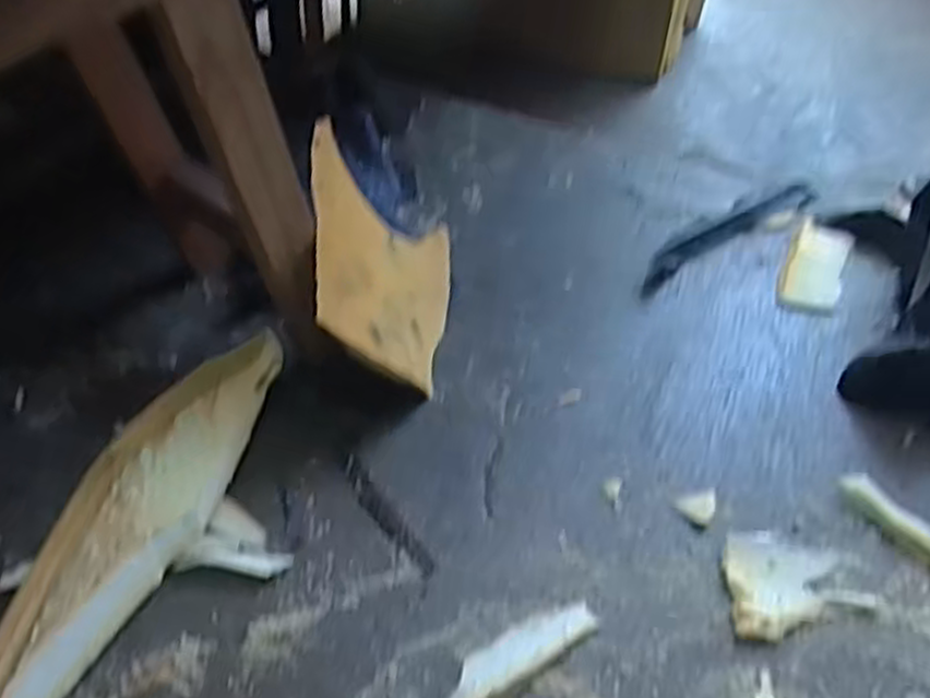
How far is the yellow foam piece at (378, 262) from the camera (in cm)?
84.2
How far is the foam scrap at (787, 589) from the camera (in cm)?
68.8
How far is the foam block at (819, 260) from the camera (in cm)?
92.2
